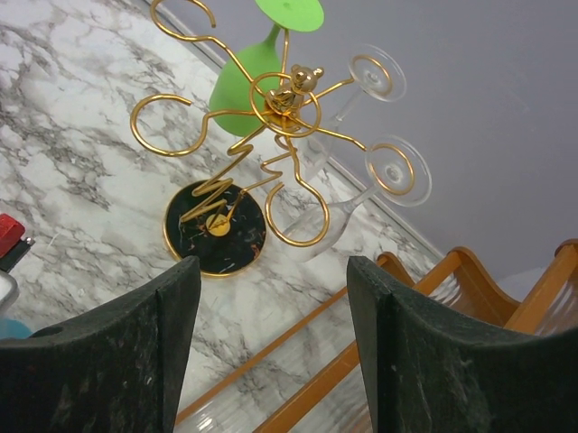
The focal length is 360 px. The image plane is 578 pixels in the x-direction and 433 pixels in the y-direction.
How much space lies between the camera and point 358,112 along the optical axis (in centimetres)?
60.9

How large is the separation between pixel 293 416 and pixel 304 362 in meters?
0.187

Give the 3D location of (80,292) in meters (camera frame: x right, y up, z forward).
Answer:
(-0.266, -0.095, 0.447)

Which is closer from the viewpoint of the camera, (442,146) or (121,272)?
(121,272)

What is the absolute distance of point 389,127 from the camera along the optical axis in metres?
0.597

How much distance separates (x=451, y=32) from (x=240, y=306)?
46.8 cm

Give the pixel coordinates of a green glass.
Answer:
(245, 84)

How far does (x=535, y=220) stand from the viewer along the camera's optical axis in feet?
1.855

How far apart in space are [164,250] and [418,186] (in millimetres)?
359

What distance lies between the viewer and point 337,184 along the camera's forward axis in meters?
0.680

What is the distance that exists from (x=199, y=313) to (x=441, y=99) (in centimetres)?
46.5

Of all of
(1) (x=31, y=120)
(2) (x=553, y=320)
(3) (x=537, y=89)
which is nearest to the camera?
(2) (x=553, y=320)

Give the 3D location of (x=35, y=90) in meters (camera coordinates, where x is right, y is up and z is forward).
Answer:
(-0.382, 0.191, 0.525)

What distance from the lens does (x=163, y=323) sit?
0.334ft

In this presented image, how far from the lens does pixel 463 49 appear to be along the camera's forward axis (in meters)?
0.460

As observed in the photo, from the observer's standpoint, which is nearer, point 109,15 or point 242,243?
point 242,243

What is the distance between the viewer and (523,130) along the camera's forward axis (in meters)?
0.485

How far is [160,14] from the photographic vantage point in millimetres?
695
